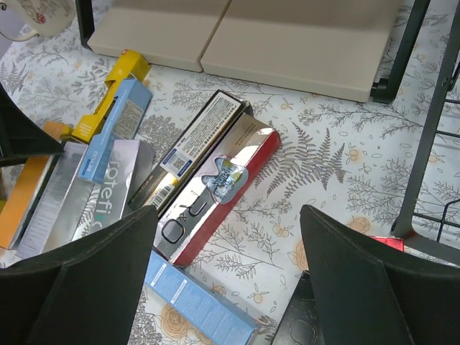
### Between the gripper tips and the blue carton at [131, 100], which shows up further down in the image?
The gripper tips.

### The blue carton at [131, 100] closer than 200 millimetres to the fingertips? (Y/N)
N.

